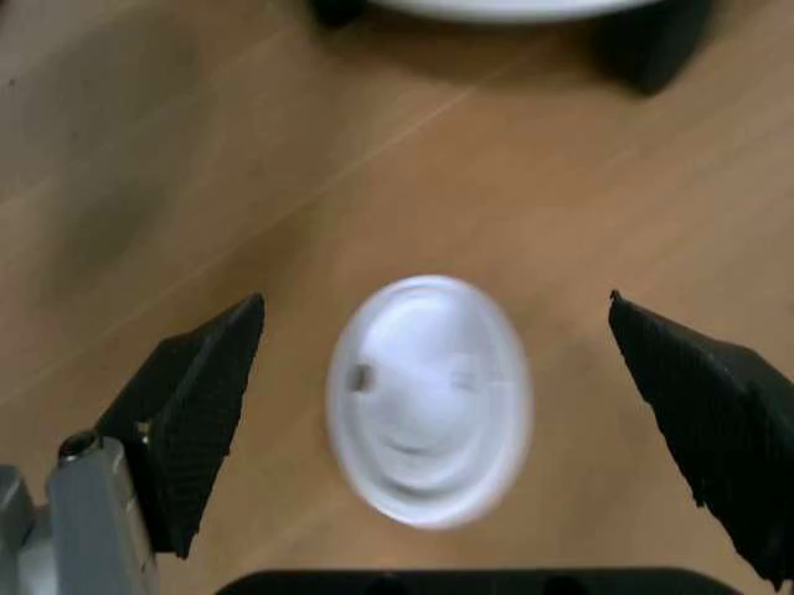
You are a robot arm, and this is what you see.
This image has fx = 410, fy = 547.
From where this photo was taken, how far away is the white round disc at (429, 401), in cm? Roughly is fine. ~20 centimetres
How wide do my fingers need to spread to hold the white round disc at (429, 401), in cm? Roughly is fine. ~10 centimetres
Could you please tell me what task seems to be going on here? The gripper seems to be positioned to pick up an item from the surface below.
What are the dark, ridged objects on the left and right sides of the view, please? Gripper fingers
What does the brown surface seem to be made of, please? Wood, or a wood-look material
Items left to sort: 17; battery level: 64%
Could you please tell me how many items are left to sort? There are 17 items left to sort.
